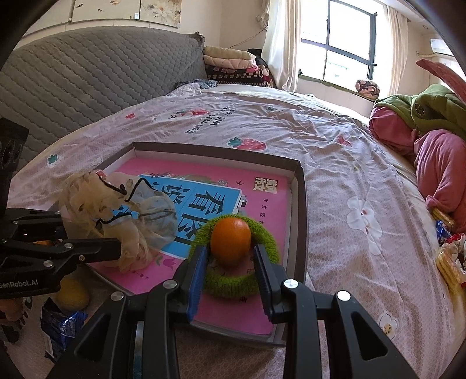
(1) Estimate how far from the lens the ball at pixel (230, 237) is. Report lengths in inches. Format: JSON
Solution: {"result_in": 5.1}
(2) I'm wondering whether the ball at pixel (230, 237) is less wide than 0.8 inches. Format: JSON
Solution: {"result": false}
